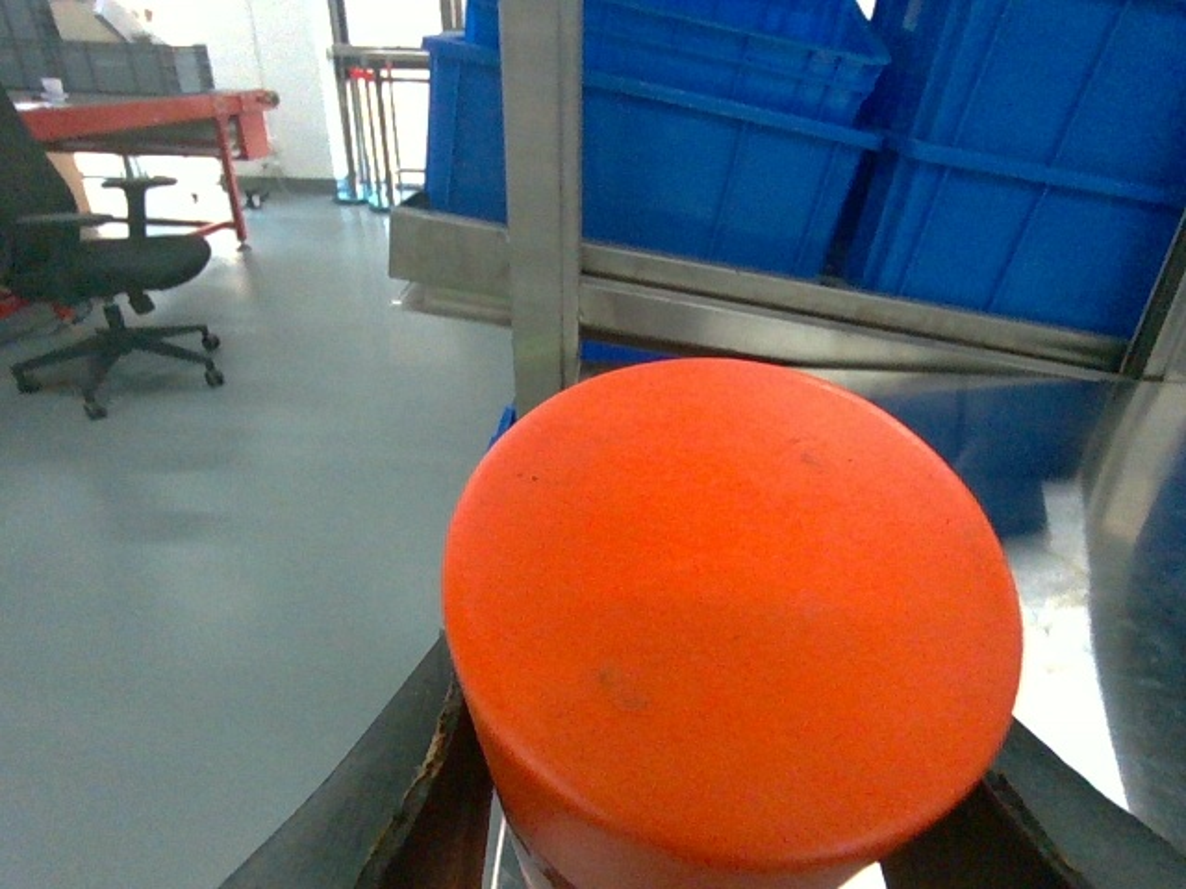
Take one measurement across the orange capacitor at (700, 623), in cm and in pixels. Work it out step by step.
Actual size ~ 4.9 cm
Edge pixels: (443, 623), (1020, 623)
Apparent size = 1020 - 443 = 577 px
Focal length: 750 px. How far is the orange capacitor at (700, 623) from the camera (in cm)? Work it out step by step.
Distance from the camera = focal length * actual size / apparent size = 750 * 4.9 / 577 = 6.4 cm
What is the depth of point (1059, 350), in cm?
78.5
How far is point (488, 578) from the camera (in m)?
0.062
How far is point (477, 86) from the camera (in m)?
0.722
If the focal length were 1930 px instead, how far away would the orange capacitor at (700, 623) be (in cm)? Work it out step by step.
Distance from the camera = focal length * actual size / apparent size = 1930 * 4.9 / 577 = 16.4 cm
